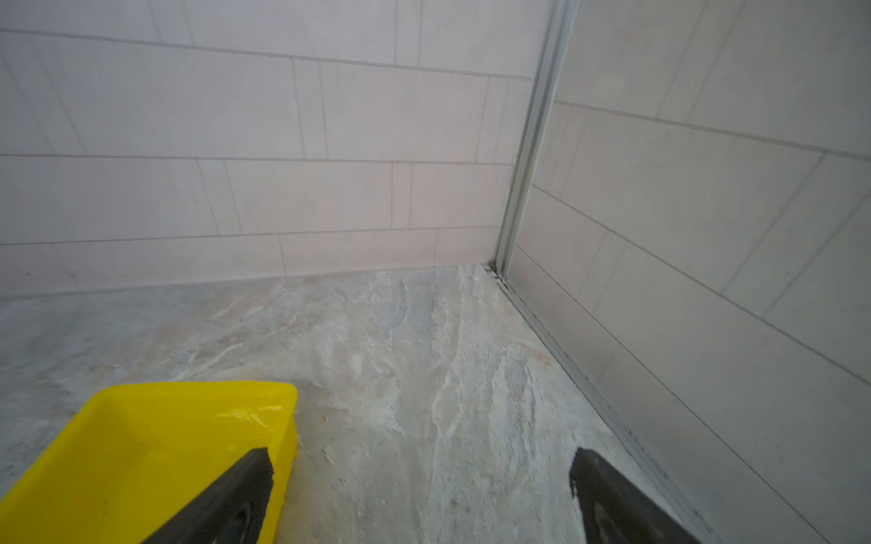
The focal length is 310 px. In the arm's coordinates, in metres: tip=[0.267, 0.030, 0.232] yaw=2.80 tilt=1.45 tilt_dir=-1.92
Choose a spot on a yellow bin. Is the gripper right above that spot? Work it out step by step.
Yellow bin: at (152, 440)
Going straight down, the gripper lands: below the picture
Offset right in the picture: about -0.253 m
Offset up in the picture: about 0.122 m
Picture right, in the arm's axes = (cos(yaw), sin(yaw)) = (cos(2.80), sin(2.80)) = (-0.942, 0.335)
Picture up, in the arm's axes = (-sin(yaw), cos(yaw)) = (-0.335, -0.942)
Move = offset right * picture right + offset up * picture up = -0.253 * (-0.942, 0.335) + 0.122 * (-0.335, -0.942) = (0.197, -0.200) m
Goal = tip + move = (0.267, 0.030) + (0.197, -0.200) = (0.464, -0.170) m
Distance to move = sqrt(0.197^2 + (-0.200)^2) = 0.281 m
Lined up (within 0.02 m)? 0.281 >= 0.02, so no
